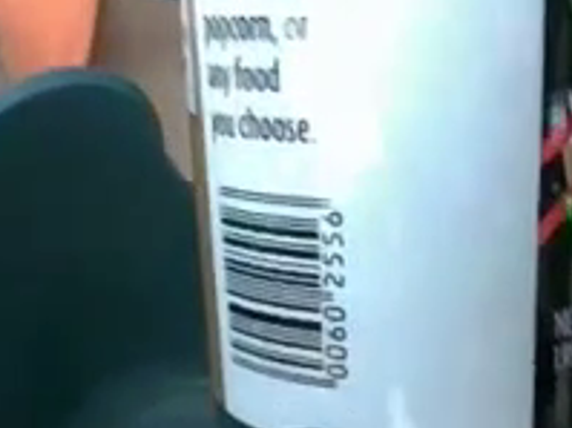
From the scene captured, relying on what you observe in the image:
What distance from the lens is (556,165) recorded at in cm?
9.5

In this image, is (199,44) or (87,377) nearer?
(199,44)

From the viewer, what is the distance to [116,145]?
154mm

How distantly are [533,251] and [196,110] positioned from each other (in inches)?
1.69

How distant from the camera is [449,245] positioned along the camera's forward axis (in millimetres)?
95

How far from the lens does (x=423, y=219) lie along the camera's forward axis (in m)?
0.095

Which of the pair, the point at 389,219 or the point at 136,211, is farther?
the point at 136,211

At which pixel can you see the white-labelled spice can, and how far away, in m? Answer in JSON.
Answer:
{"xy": [392, 133], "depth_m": 0.095}

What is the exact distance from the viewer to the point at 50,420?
0.582ft

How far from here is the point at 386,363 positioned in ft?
0.324

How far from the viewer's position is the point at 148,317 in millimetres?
182

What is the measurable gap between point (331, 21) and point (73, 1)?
7.10 inches

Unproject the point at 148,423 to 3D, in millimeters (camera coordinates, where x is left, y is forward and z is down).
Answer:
(27, 192, 42)

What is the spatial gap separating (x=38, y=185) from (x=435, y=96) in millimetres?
76

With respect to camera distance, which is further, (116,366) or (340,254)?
(116,366)

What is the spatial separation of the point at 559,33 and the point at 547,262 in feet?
0.078

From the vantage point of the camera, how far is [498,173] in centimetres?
9.4

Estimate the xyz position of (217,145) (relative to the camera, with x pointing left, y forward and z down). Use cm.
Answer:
(0.7, 11.0, -0.8)
